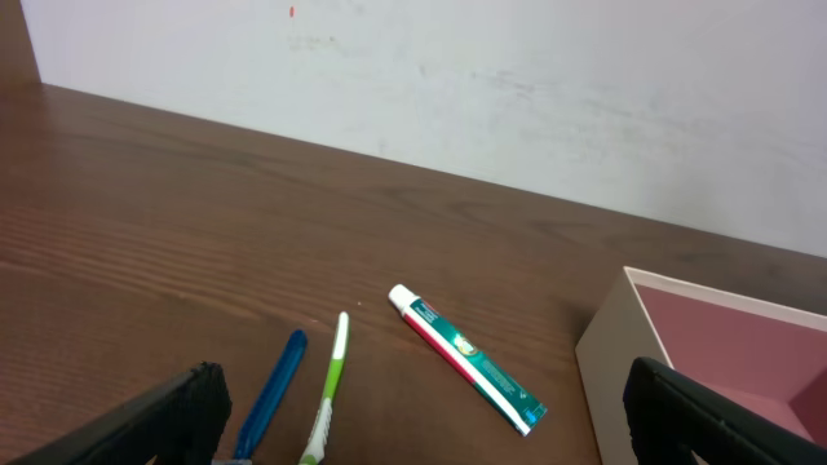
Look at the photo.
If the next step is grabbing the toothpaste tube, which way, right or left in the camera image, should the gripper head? right
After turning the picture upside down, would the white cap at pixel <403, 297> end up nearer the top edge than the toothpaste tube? no
